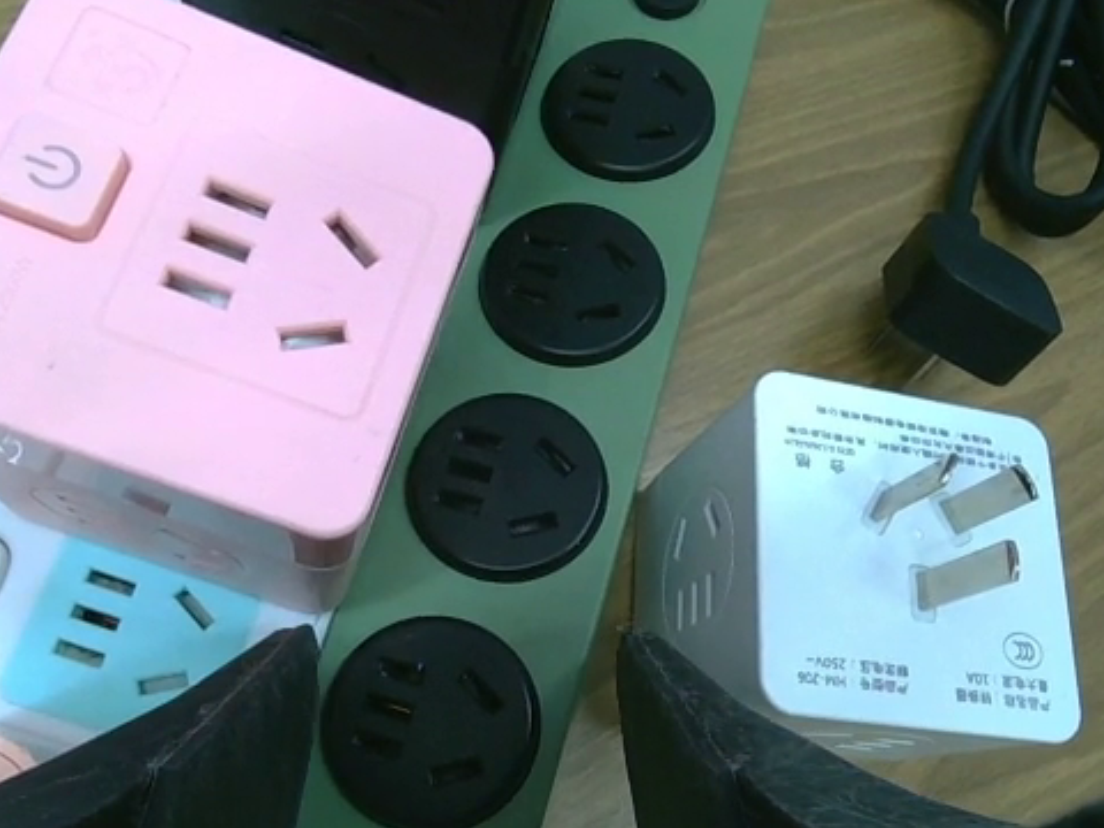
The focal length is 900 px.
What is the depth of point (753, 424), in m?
0.152
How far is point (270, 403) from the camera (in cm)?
10.2
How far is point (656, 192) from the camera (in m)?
0.185
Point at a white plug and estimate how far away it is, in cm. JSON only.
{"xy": [849, 548], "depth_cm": 14.8}
